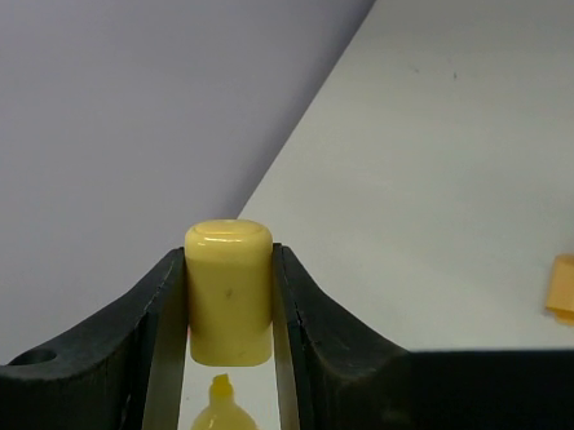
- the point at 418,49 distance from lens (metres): 0.582
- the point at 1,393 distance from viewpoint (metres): 0.041
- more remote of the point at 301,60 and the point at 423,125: point at 301,60
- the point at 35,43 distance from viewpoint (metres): 0.468
